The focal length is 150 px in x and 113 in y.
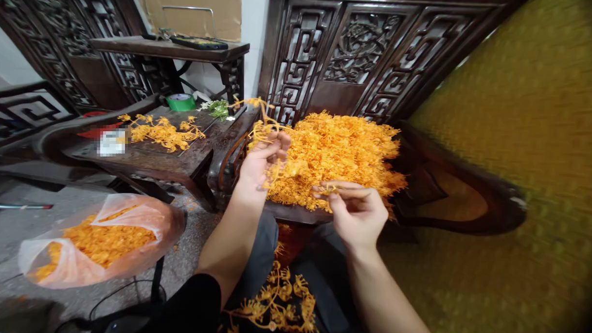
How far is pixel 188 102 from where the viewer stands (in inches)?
20.05

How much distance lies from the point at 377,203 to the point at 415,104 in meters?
0.622

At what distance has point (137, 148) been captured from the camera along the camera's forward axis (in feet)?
1.081

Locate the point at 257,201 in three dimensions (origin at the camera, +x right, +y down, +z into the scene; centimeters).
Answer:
(-6.8, 8.1, 26.0)

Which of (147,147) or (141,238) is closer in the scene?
(147,147)

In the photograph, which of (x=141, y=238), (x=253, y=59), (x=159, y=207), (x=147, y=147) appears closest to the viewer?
(x=147, y=147)

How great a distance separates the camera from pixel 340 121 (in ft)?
1.695

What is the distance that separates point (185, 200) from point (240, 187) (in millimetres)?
716

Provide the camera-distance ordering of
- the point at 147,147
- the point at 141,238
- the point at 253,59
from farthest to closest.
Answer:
the point at 253,59, the point at 141,238, the point at 147,147

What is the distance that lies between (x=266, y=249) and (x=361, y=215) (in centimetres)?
24.0

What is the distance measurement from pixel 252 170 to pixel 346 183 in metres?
0.157

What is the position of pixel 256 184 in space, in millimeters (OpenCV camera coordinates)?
(-68, 40, 251)

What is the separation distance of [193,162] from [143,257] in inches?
18.38

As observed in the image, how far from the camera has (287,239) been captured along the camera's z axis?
577 mm

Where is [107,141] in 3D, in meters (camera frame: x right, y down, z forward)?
(-0.485, -0.085, 0.281)

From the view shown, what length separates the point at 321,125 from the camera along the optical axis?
0.520 metres

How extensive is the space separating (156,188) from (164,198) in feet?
0.267

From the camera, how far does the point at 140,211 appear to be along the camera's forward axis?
0.418 metres

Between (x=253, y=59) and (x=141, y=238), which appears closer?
(x=141, y=238)

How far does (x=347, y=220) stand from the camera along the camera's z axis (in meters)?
0.244

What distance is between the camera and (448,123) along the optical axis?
0.622m

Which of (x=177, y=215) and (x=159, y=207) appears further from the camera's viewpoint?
(x=177, y=215)

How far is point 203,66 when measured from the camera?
1.737 feet
